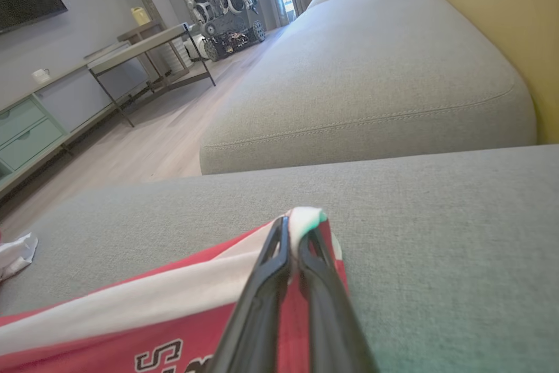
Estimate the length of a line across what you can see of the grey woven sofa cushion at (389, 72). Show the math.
Physical size ≈ 50.8 cm
Endpoints: (238, 86), (508, 62)
Apparent size = √((508 − 238)² + (86 − 62)²) = 271 px
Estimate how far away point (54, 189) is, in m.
1.606
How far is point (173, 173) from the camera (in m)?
1.216
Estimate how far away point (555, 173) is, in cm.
17.2
